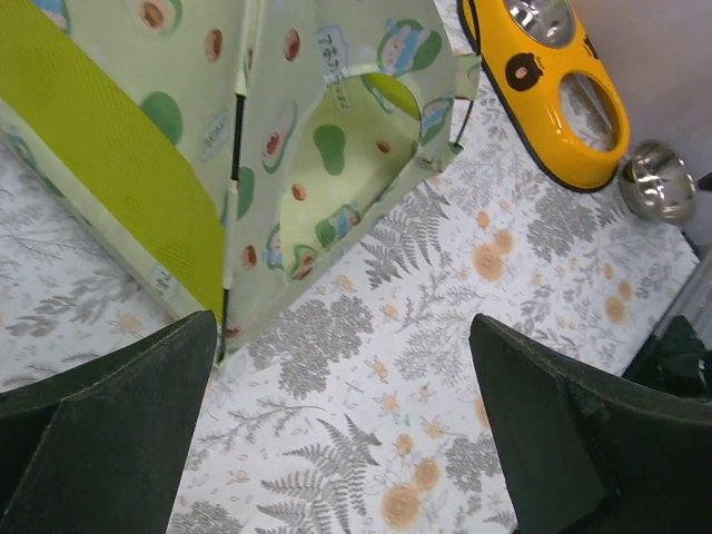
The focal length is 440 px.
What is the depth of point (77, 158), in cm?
31.5
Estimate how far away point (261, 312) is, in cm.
35.2
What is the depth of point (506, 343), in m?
0.118
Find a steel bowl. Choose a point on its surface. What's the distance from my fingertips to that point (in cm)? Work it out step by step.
Where the fingertips would meet: pixel (343, 323), depth ≈ 14.9 cm
Steel bowl: pixel (656, 183), depth ≈ 68.4 cm
Ahead = object depth - fingertip depth = 68.4 - 14.9 = 53.5 cm
Right of the fingertips ≈ 49.3 cm
Down from the fingertips ≈ -15.8 cm
Straight-line distance = √(ahead² + right² + down²) = √(53.5² + 49.3² + (-15.8)²) = 74.4 cm
